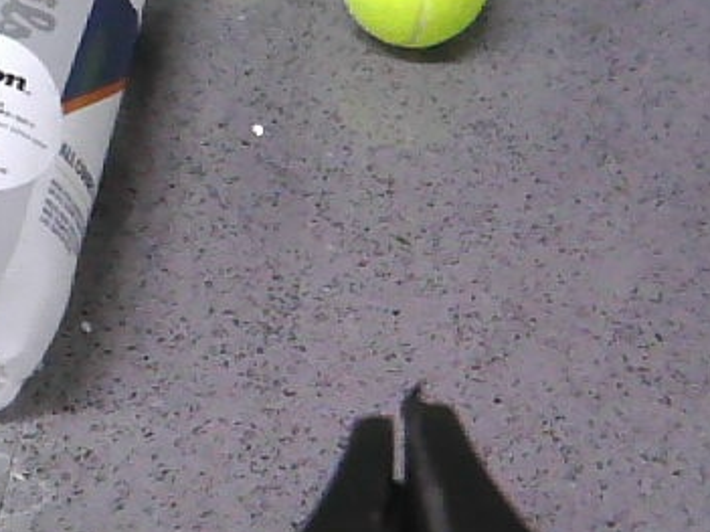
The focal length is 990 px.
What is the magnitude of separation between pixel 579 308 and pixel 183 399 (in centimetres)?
14.5

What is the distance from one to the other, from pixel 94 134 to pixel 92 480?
11.4 centimetres

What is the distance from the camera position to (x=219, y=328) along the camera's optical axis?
0.349 meters

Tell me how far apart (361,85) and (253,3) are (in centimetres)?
7.3

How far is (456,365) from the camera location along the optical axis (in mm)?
346

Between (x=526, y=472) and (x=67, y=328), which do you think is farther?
(x=67, y=328)

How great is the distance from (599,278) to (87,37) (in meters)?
0.205

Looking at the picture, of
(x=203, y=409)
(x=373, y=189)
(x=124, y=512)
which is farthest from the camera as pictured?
(x=373, y=189)

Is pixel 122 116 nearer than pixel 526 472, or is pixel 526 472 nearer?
pixel 526 472

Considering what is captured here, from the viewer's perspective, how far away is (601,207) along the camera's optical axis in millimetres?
395

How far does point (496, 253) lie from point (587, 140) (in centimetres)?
7.8

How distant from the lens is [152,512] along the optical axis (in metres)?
0.308

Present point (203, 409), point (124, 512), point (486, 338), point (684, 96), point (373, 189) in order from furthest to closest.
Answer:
point (684, 96)
point (373, 189)
point (486, 338)
point (203, 409)
point (124, 512)

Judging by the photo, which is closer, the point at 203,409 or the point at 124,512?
the point at 124,512

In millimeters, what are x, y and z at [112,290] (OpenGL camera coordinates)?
(-86, -8, -357)

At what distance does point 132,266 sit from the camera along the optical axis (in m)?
0.364

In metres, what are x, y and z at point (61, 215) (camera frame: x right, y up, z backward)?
(-0.092, 0.016, -0.317)

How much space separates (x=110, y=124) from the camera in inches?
13.99

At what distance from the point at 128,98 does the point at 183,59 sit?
0.106ft

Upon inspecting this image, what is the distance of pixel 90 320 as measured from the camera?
0.349 meters

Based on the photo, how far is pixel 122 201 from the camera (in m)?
0.382

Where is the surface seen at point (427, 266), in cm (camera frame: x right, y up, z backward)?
(2.7, 0.0, -37.1)

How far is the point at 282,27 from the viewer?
450 millimetres
